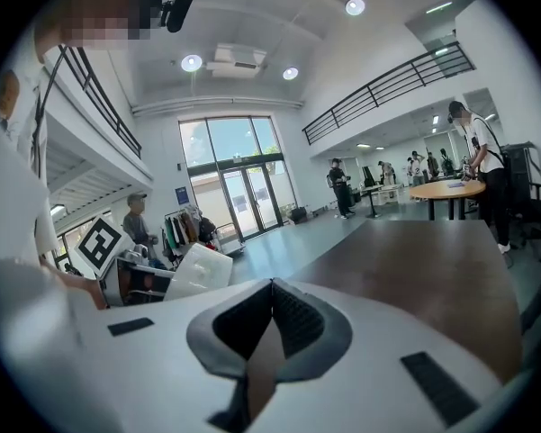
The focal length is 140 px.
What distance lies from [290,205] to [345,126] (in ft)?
11.721

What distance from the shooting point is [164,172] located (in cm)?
324.2

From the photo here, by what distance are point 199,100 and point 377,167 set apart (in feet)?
27.136

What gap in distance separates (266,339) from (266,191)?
484.7 centimetres

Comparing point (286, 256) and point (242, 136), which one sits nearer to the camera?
point (286, 256)

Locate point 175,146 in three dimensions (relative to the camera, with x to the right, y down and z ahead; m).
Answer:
(-2.898, -2.115, 3.354)

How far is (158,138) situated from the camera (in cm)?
309.6

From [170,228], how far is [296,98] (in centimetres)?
689.4

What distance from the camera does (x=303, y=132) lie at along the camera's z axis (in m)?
5.456

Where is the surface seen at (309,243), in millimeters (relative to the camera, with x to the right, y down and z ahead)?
(896, 629, 3059)

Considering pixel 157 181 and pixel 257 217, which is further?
pixel 257 217

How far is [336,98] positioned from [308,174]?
3.137 m

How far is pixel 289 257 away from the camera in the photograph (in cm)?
272.4

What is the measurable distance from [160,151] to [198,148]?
1209 millimetres

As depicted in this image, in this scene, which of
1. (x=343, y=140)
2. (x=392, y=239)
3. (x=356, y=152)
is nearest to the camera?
(x=392, y=239)

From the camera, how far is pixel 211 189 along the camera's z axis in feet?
13.687

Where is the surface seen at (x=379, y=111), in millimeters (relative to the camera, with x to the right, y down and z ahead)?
(3182, -3068, 2698)

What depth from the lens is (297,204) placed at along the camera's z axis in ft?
17.788

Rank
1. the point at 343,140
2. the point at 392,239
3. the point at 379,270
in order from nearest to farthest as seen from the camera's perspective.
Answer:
1. the point at 379,270
2. the point at 392,239
3. the point at 343,140

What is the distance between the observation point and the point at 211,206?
4149mm

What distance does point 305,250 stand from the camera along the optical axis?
2774 mm

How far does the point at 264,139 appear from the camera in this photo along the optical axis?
4985 millimetres

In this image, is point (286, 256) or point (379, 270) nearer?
point (379, 270)
